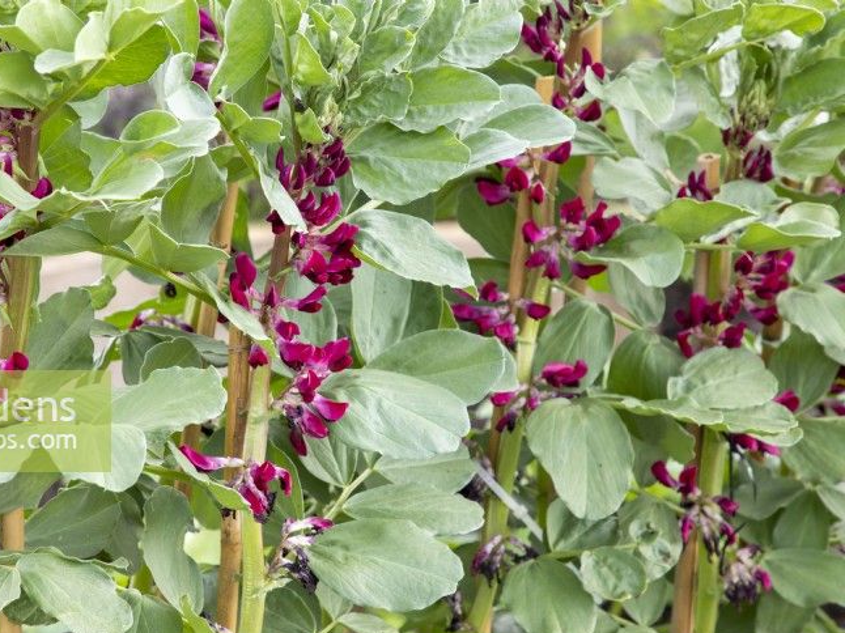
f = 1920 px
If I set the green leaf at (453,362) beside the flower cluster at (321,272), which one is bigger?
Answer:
the flower cluster
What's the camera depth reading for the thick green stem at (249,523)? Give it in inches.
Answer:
36.8 inches
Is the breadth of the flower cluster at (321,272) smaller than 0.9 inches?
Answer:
no
